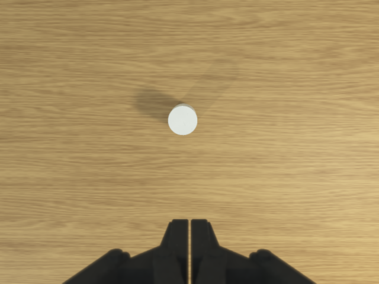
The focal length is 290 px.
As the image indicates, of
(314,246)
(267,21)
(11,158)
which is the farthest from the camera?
(314,246)

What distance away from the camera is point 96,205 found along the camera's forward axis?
38.4 cm

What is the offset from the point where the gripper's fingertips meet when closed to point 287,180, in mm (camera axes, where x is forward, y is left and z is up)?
(257, -125, -6)

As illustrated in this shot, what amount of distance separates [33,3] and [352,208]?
0.464 metres

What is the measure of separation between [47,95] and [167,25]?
0.167 metres

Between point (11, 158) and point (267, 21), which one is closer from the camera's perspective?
point (267, 21)

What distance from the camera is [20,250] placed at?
396 millimetres

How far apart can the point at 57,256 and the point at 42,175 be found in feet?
0.378

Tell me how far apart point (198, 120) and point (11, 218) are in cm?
27.6

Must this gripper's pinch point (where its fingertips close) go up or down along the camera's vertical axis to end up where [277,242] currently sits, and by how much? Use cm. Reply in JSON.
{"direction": "down", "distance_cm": 9.0}

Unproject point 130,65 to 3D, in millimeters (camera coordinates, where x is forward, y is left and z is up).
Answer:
(351, 70, 91)

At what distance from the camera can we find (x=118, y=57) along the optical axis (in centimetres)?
34.9

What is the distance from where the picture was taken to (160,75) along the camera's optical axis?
353 millimetres

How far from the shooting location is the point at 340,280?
0.406 metres

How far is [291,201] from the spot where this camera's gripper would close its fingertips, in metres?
0.295

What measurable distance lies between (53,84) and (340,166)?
0.370 m

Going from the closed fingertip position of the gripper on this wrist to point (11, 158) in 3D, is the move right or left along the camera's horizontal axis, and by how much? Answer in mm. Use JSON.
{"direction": "left", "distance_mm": 225}

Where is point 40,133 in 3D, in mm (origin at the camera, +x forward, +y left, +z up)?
(366, 185, 11)

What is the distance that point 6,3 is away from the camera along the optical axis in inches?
13.29

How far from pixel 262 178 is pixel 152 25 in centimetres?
23.0

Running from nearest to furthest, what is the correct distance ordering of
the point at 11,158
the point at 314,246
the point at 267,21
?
the point at 267,21, the point at 11,158, the point at 314,246

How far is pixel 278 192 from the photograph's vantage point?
38.2 centimetres

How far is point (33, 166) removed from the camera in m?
0.374

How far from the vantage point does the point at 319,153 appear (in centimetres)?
37.2

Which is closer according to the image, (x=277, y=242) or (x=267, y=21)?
(x=267, y=21)

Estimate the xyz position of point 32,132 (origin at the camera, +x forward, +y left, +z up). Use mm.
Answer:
(366, 195, 11)
